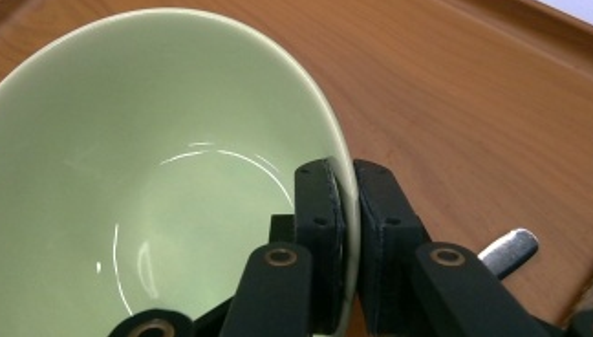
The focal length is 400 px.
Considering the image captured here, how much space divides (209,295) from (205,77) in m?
0.075

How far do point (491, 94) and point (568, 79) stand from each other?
0.089ft

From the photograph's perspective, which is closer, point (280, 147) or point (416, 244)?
point (416, 244)

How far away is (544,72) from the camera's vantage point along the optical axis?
147 mm

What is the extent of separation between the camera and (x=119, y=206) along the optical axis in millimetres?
147

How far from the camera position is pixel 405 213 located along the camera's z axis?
77 millimetres

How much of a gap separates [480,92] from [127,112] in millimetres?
128

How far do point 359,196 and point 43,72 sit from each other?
0.279 ft

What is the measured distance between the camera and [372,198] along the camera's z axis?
0.271 ft

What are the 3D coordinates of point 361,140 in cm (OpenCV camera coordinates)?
(2.6, -1.1, 15.8)

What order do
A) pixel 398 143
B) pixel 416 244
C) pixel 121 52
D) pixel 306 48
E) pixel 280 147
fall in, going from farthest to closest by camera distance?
pixel 306 48 → pixel 398 143 → pixel 280 147 → pixel 121 52 → pixel 416 244

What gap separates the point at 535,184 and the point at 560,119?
1.04 inches

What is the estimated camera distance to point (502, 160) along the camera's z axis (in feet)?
0.460

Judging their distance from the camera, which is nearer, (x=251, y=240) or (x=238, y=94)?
(x=238, y=94)

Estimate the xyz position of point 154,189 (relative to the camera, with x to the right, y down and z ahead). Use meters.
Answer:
(-0.053, 0.008, 0.151)

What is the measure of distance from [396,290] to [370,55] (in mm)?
120

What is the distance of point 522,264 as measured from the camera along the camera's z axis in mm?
127

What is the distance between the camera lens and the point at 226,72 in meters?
0.109

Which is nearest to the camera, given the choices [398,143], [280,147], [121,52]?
[121,52]

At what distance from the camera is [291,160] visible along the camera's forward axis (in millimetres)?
131

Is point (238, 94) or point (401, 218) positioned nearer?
point (401, 218)

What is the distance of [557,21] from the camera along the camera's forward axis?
0.473 feet

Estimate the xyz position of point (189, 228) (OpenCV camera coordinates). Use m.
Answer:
(-0.039, 0.022, 0.148)
